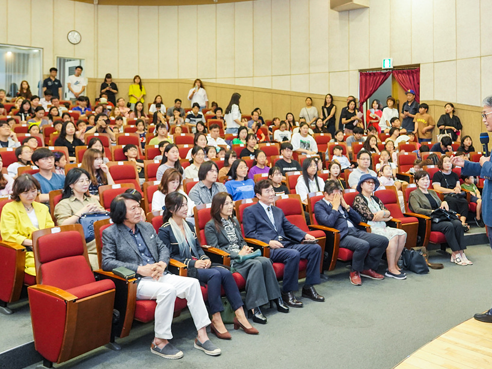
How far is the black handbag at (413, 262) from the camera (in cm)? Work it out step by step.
Opposite edges: (398, 261), (428, 270)
Physical span ≈ 30.5 cm
Apparent span = √((428 - 398)² + (270 - 261)²) = 31 px
Focal length ≈ 500 px
Distance = focal length × physical span / apparent span = 500 × 30.5 / 31 = 491.9 cm
